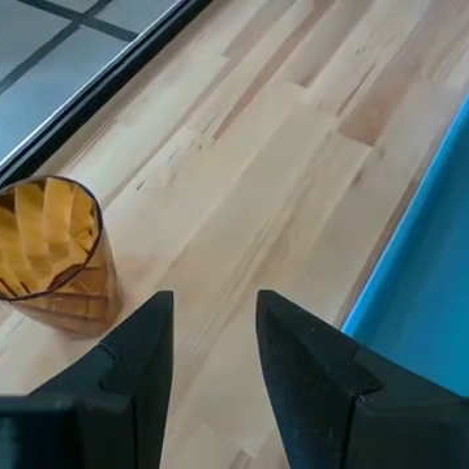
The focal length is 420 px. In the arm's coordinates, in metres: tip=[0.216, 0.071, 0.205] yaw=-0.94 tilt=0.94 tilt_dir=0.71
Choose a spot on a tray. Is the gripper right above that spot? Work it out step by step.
Tray: at (457, 314)
Spot straight below the gripper: (231, 441)
Gap right in the picture ≈ 0.176 m
Gap up in the picture ≈ 0.083 m
Picture right, in the arm's axes = (cos(yaw), sin(yaw)) = (cos(-0.94), sin(-0.94)) = (0.590, -0.808)
Picture up, in the arm's axes = (-sin(yaw), cos(yaw)) = (0.808, 0.590)
Move = gap right × picture right + gap up × picture up = 0.176 × (0.590, -0.808) + 0.083 × (0.808, 0.590) = (0.171, -0.093) m
New position = tip + move = (0.216, 0.071) + (0.171, -0.093) = (0.387, -0.022) m
Distance to move = √(0.171² + (-0.093)²) = 0.195 m
Lined up (within 0.02 m)? 0.195 ≥ 0.02, so no
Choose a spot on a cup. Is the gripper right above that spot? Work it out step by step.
Cup: at (38, 262)
Spot straight below the gripper: (231, 441)
Gap right in the picture ≈ -0.145 m
Gap up in the picture ≈ 0.126 m
Picture right, in the arm's axes = (cos(yaw), sin(yaw)) = (cos(-0.94), sin(-0.94)) = (0.590, -0.808)
Picture up, in the arm's axes = (-sin(yaw), cos(yaw)) = (0.808, 0.590)
Move = gap right × picture right + gap up × picture up = -0.145 × (0.590, -0.808) + 0.126 × (0.808, 0.590) = (0.016, 0.192) m
New position = tip + move = (0.216, 0.071) + (0.016, 0.192) = (0.232, 0.263) m
Distance to move = √(0.016² + 0.192²) = 0.193 m
Lined up (within 0.02 m)? 0.193 ≥ 0.02, so no
